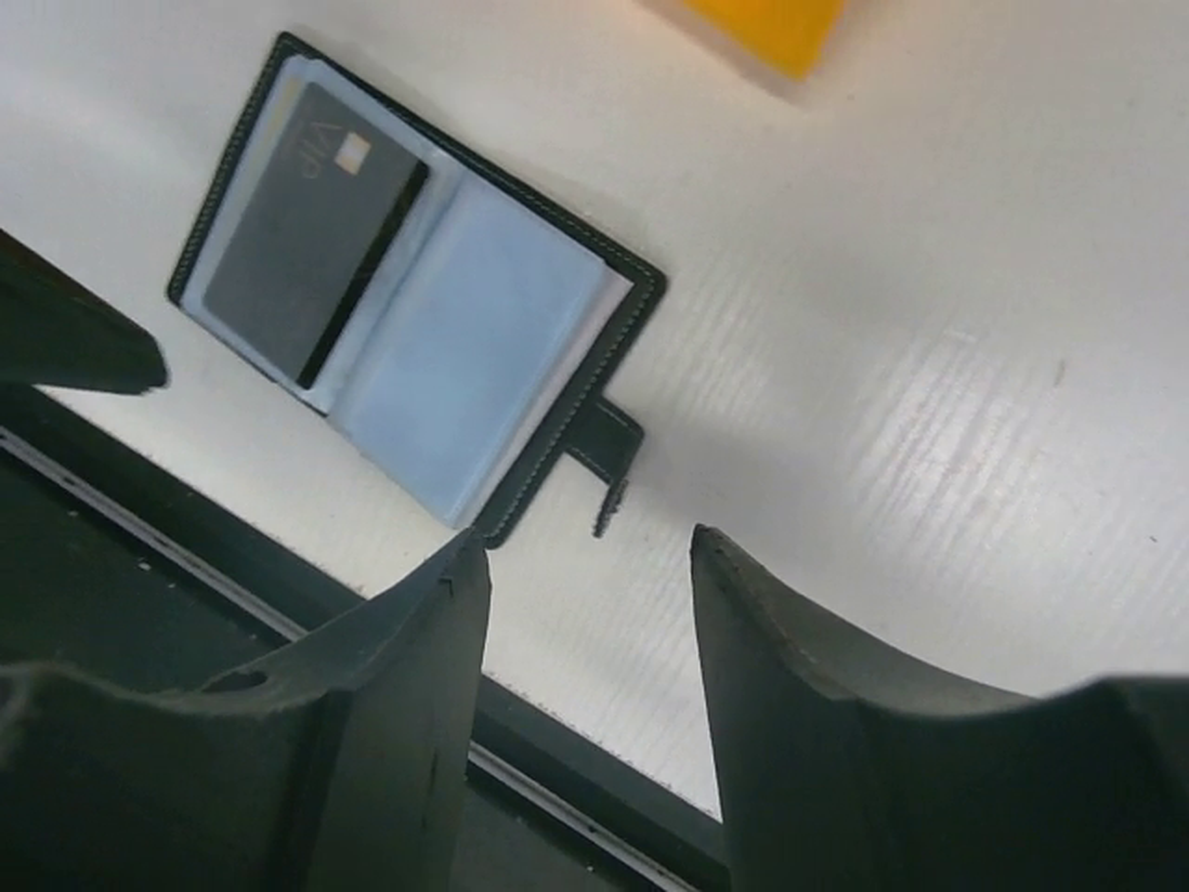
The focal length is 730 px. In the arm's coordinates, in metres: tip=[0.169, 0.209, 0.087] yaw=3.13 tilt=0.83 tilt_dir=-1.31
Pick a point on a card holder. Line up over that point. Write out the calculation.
Card holder: pixel (402, 376)
Where the gripper would land: (662, 489)
Offset right in the image ≈ -0.084 m
Offset up in the image ≈ 0.036 m
Image right, in the arm's axes = (cos(yaw), sin(yaw)) = (cos(3.13), sin(3.13)) = (-1.000, 0.012)
Image up, in the arm's axes = (-sin(yaw), cos(yaw)) = (-0.012, -1.000)
Move = offset right * image right + offset up * image up = -0.084 * (-1.000, 0.012) + 0.036 * (-0.012, -1.000) = (0.084, -0.037) m
Goal = tip + move = (0.169, 0.209) + (0.084, -0.037) = (0.253, 0.172) m
Length of the move = sqrt(0.084^2 + (-0.037)^2) = 0.092 m
Lined up before moving (within 0.02 m)? 0.092 >= 0.02, so no
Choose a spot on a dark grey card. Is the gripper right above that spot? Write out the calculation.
Dark grey card: pixel (331, 199)
Where the gripper would land: (662, 489)
Offset right in the image ≈ -0.104 m
Offset up in the image ≈ 0.092 m
Image right, in the arm's axes = (cos(yaw), sin(yaw)) = (cos(3.13), sin(3.13)) = (-1.000, 0.012)
Image up, in the arm's axes = (-sin(yaw), cos(yaw)) = (-0.012, -1.000)
Move = offset right * image right + offset up * image up = -0.104 * (-1.000, 0.012) + 0.092 * (-0.012, -1.000) = (0.103, -0.093) m
Goal = tip + move = (0.169, 0.209) + (0.103, -0.093) = (0.272, 0.116) m
Length of the move = sqrt(0.103^2 + (-0.093)^2) = 0.139 m
Lined up (within 0.02 m)? 0.139 >= 0.02, so no
